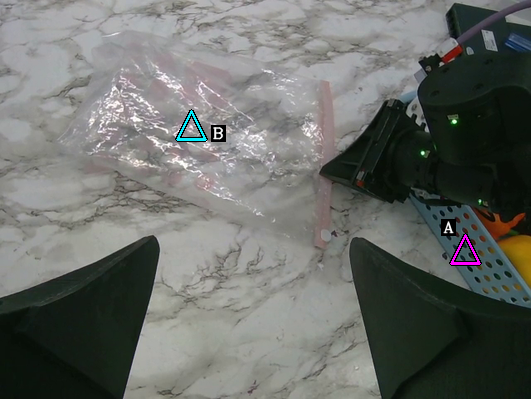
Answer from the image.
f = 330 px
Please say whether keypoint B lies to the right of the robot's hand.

no

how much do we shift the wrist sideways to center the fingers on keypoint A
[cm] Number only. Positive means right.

24.7

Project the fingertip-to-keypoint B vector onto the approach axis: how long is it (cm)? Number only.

28.3

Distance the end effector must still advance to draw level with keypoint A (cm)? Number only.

12.7

